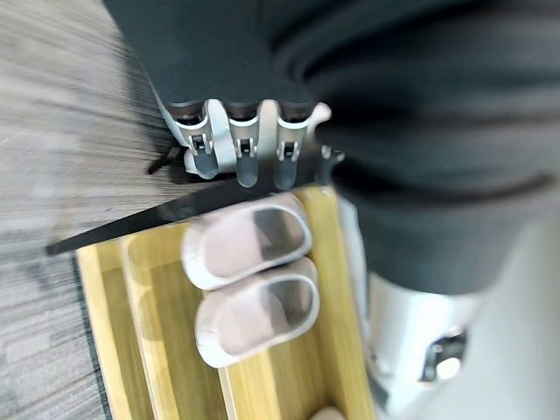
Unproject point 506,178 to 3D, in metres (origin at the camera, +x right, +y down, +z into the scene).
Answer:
(0.048, -0.011, 0.059)

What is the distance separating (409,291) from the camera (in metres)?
0.092

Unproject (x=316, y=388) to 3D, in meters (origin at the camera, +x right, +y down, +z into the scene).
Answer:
(0.052, 0.270, 0.460)

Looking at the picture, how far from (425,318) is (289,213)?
276 millimetres

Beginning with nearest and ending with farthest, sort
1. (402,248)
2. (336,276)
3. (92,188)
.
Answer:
(402,248), (336,276), (92,188)

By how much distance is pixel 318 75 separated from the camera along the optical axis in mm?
62

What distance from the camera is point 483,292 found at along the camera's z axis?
0.091m

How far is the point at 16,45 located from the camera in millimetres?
538

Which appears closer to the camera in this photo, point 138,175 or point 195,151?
point 195,151

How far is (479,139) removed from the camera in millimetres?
53

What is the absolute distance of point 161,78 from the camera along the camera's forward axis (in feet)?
0.258

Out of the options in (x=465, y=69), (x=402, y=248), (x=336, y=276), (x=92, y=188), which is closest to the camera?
(x=465, y=69)

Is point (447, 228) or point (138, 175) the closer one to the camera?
point (447, 228)

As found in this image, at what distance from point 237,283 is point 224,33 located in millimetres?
277

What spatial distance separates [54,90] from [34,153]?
0.499ft

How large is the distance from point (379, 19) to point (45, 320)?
0.704 metres

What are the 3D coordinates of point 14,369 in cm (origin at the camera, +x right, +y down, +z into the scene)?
(-47.7, 25.1, 47.8)

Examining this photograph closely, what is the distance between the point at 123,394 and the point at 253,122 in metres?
0.619

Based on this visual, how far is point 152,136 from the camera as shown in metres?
0.746

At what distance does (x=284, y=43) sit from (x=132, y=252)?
0.413 metres

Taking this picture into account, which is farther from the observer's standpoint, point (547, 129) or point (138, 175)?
point (138, 175)

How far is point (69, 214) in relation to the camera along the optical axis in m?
0.578

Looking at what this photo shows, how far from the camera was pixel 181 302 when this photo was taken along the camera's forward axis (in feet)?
1.468
